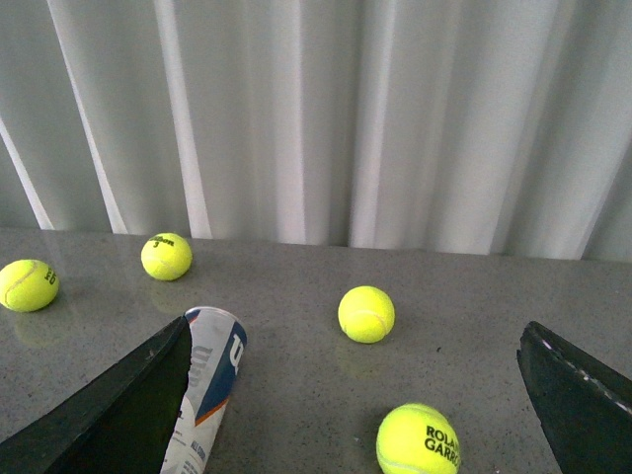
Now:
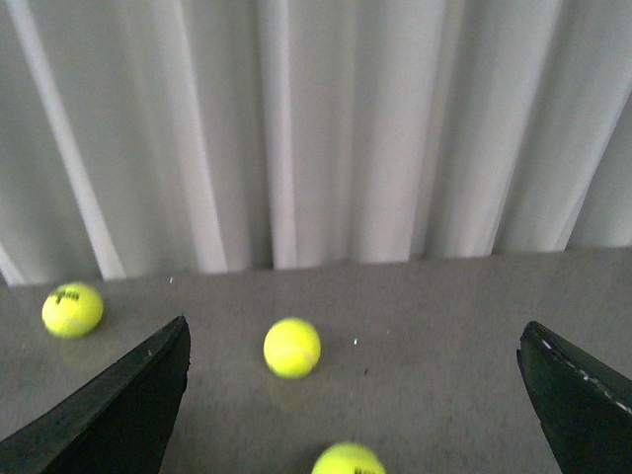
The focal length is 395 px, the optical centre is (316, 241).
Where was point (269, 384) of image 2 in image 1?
[339, 346]
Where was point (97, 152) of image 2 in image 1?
[204, 114]
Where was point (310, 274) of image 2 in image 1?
[386, 255]
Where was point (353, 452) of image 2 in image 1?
[425, 412]
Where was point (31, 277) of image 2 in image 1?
[131, 228]
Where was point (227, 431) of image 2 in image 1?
[297, 380]
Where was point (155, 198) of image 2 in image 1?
[248, 165]
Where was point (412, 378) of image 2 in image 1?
[486, 363]
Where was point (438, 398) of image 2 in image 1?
[515, 386]
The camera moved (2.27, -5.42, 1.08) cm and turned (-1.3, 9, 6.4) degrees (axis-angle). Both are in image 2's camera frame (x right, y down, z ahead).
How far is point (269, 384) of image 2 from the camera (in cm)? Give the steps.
Match in image 1: (339, 346)
Lens distortion: small
Without the rotation = (339, 346) rotated by (1.3, -9, -6.4) degrees = (288, 337)
Disparity in y = 337 − 384 = -47 px
Pixels from centre = 337 − 241 = 96 px
Depth = (focal length × move down − pixels from centre × move ahead) / disparity = (395 × (-5.42) − 96 × 1.08) / (-47) = (-2140.9 − 103.68) / (-47) = -2244.58 / (-47) = 47.8 cm
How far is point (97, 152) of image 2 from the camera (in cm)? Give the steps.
Match in image 1: (204, 114)
Lens distortion: small
Without the rotation = (204, 114) rotated by (1.3, -9, -6.4) degrees = (117, 114)
Disparity in y = 114 − 152 = -38 px
Pixels from centre = 114 − 241 = -127 px
Depth = (focal length × move down − pixels from centre × move ahead) / disparity = (395 × (-5.42) − (-127) × 1.08) / (-38) = (-2140.9 − (-137.16)) / (-38) = -2003.74 / (-38) = 52.7 cm
